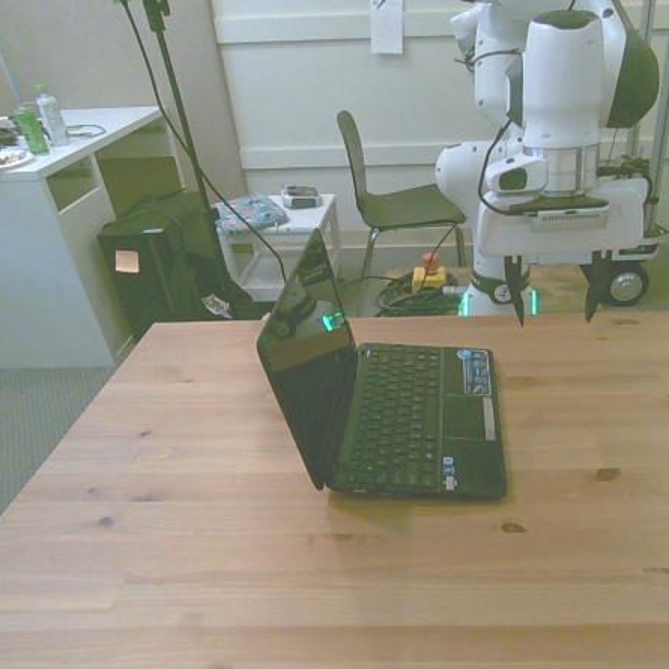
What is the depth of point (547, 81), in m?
0.603
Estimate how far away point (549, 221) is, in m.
0.689
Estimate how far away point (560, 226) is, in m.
0.691
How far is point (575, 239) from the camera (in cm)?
69.8
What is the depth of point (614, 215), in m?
0.685
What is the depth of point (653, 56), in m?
0.677
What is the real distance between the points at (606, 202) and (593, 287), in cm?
10.8
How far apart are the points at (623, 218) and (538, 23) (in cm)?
23.0
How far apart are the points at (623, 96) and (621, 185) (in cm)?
10.5
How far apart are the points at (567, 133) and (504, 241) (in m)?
0.138
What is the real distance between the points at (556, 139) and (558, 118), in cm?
2.1
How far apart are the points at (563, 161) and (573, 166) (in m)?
0.013
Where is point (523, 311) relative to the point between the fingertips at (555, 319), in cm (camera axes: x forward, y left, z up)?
-1.5, 4.4, 0.9
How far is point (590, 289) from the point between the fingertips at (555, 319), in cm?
5.9
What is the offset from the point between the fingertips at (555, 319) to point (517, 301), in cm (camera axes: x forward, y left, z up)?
-2.1, 5.3, 2.1
